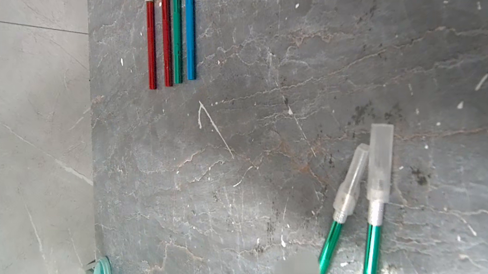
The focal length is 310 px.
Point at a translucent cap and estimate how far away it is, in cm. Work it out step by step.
Pixel: (382, 130)
Edges: (377, 200), (382, 124)
Span in pixels = √((382 − 377)² + (200 − 124)²) = 76 px
True span ≈ 3.9 cm
Distance = focal length × true span ÷ span in pixels = 310 × 3.9 ÷ 76 = 15.9 cm
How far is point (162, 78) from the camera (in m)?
0.35
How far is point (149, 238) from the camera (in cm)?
39.8
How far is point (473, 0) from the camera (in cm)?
14.3
